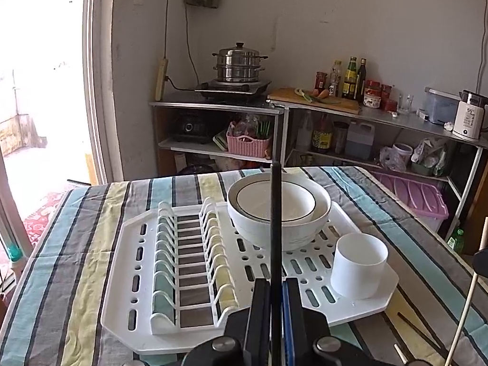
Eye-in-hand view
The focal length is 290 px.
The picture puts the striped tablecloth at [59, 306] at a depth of 0.301 meters.
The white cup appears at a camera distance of 0.334 meters.
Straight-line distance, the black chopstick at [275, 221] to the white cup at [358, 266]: 0.230 meters.
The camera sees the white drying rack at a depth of 0.397 meters.
